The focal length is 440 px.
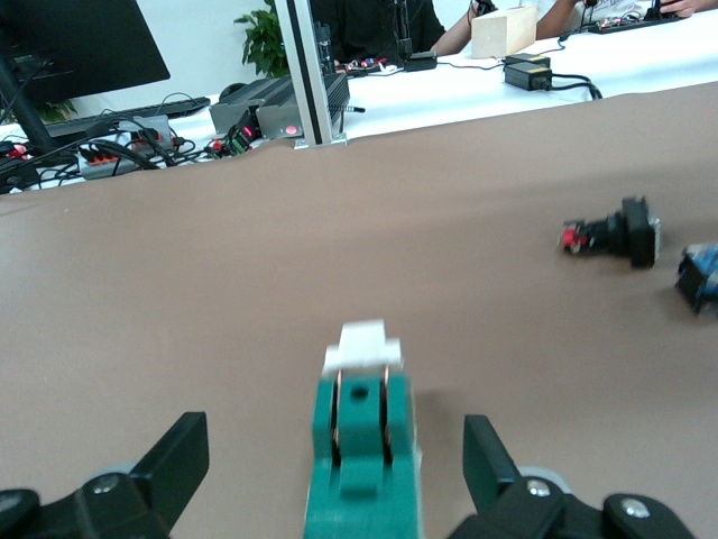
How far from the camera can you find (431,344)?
0.915 feet

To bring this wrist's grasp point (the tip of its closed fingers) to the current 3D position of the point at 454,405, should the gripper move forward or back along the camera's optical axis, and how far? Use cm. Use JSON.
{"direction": "forward", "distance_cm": 7.3}

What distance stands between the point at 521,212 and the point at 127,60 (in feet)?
2.769

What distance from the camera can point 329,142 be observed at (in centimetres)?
65.3

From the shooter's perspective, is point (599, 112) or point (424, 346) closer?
point (424, 346)

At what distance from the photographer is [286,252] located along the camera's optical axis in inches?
16.08

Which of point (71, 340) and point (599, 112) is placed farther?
point (599, 112)

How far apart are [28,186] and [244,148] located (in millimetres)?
391

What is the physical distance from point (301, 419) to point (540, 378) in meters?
0.136

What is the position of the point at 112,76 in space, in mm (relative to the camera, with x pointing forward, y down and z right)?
(867, -397, -503)

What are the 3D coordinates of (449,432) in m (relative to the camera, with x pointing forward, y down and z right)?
(0.224, 0.082, 0.045)

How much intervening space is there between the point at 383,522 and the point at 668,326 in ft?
0.693

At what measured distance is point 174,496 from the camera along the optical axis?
124 mm

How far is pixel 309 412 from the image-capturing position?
0.248m

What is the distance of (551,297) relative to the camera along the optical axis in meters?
0.298

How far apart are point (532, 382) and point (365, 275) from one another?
0.520 feet

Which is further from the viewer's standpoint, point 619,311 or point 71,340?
point 71,340

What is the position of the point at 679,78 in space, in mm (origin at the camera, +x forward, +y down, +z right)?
(703, -320, 516)

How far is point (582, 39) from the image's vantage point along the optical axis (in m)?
1.098

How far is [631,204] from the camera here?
1.047 ft

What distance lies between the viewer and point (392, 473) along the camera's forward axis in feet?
0.579

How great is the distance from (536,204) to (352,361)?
0.284 metres

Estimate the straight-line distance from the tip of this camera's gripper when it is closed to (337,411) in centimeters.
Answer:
2.8

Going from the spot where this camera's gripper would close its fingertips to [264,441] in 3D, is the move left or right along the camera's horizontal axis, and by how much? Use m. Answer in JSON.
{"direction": "left", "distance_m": 0.043}

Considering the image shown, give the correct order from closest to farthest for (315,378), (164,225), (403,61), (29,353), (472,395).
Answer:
(472,395), (315,378), (29,353), (164,225), (403,61)

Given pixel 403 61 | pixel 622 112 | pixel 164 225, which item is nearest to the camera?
pixel 164 225

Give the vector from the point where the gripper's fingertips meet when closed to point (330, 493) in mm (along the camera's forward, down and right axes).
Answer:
(9, 25, -3)
